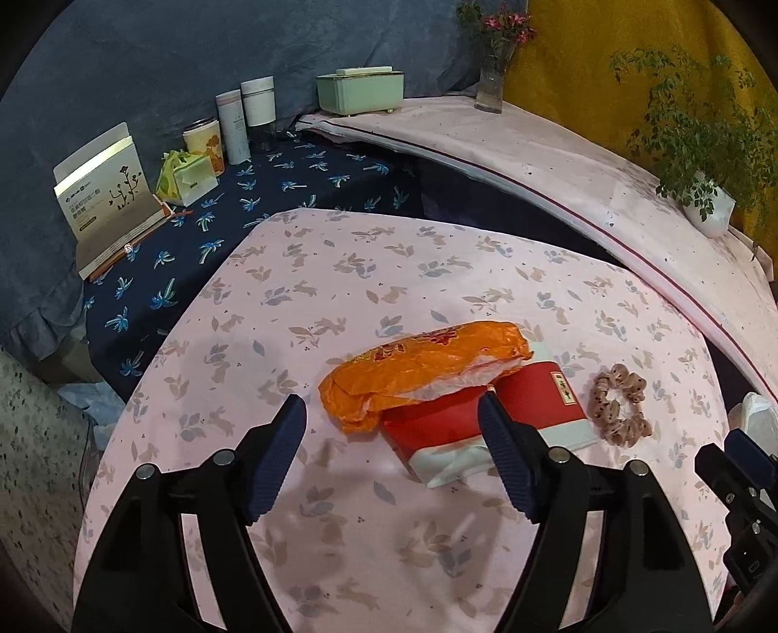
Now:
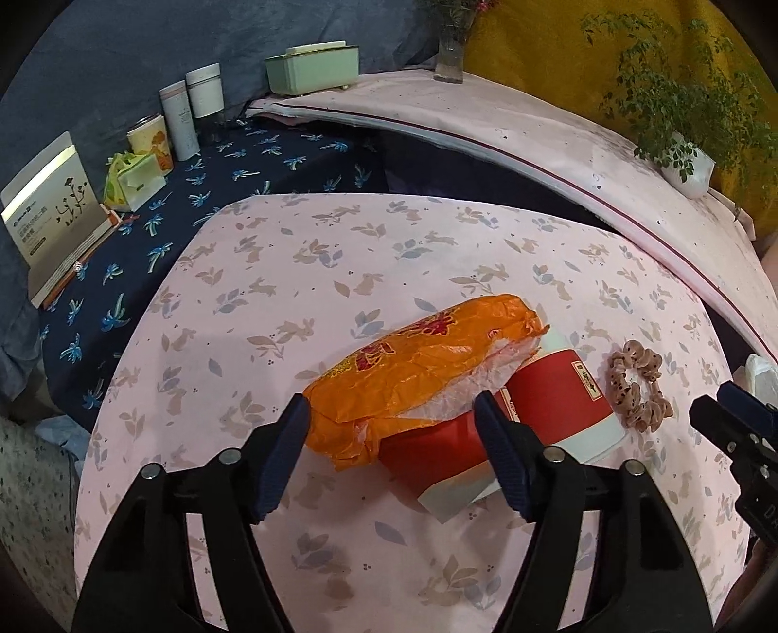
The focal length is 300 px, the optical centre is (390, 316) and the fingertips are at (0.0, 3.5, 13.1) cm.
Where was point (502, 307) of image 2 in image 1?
[500, 332]
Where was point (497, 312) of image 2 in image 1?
[495, 335]
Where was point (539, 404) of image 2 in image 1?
[517, 401]
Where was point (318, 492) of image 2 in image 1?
[331, 453]
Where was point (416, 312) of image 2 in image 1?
[431, 322]
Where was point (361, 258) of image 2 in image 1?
[390, 273]
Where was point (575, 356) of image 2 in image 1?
[556, 368]
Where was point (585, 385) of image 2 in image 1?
[560, 392]
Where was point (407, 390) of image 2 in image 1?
[404, 378]
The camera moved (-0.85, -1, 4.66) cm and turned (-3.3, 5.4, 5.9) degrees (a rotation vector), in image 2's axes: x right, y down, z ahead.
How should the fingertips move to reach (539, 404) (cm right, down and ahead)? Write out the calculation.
Match in image 1: (517, 401)
Lens distortion: noticeable, but triangulation still works here
Without the rotation = (517, 401) rotated by (3.3, -5.4, -5.9) degrees = (490, 369)
Disparity in x = 490 - 539 = -49 px
Pixels from centre = 490 - 390 = 100 px
Depth = (focal length * move right - pixels from centre * move ahead) / disparity = (300 * (-0.85) - 100 * 4.66) / (-49) = (-255 - 466) / (-49) = -721 / (-49) = 14.7 cm
Right of the camera ~ 8.3 cm
Down from the camera ~ 4.9 cm
From the fingertips = (right, down, depth) - fingertips = (8.3, 4.9, 14.7) - (0.0, 3.5, 13.1) = (8.3, 1.4, 1.6) cm
Between the fingers? no
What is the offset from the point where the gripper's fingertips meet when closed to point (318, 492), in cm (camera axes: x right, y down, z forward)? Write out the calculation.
Match in image 1: (331, 453)
Lens distortion: too large to triangulate
Estimated depth ~ 14.3 cm
Right of the camera ~ -4.0 cm
Down from the camera ~ 9.8 cm
From the fingertips = (right, down, depth) - fingertips = (-4.0, 9.8, 14.3) - (0.0, 3.5, 13.1) = (-4.0, 6.3, 1.2) cm
Between the fingers? no
